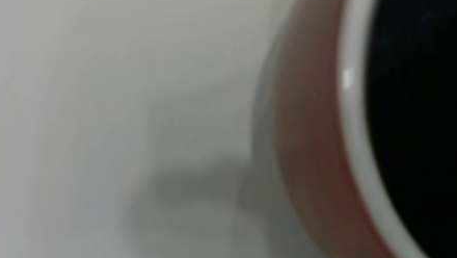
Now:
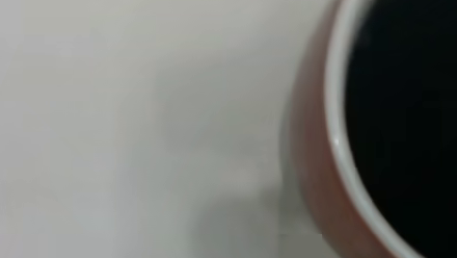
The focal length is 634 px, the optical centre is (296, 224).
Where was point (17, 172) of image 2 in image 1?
out of view
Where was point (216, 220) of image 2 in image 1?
out of view
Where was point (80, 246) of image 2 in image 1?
out of view
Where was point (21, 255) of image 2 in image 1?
out of view
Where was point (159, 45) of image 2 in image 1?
out of view
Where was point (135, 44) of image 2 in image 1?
out of view
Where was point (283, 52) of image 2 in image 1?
out of view
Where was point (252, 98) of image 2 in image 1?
out of view
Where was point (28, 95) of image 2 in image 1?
out of view
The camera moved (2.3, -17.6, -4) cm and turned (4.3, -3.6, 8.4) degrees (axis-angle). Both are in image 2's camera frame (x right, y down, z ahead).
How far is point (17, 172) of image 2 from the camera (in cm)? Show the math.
In image 1: out of view, so can't triangulate
Depth by eye ≈ 22.4 cm
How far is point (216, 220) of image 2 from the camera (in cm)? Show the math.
In image 1: out of view, so can't triangulate
Depth by eye ≈ 22.3 cm
